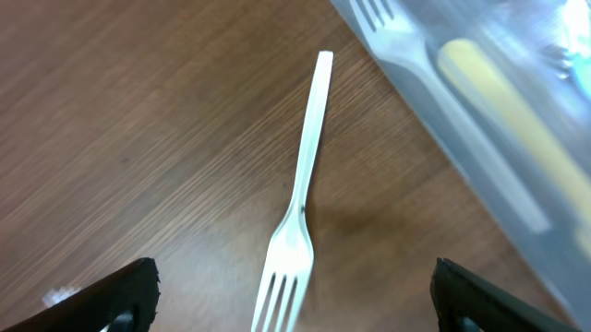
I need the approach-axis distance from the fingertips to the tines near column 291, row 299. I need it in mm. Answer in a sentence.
Counting only the direction the gripper points, the tines near column 291, row 299 is ahead of the jaw tips by 49 millimetres.
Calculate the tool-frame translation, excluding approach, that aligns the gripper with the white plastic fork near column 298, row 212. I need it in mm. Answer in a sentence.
The alignment correction needed for the white plastic fork near column 298, row 212 in the tool frame is 2 millimetres right and 30 millimetres down.
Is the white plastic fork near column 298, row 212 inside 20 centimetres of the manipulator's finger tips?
yes
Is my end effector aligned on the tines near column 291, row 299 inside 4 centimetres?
no
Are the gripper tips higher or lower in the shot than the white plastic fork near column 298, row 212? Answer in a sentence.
In the shot, the gripper tips appear lower than the white plastic fork near column 298, row 212.
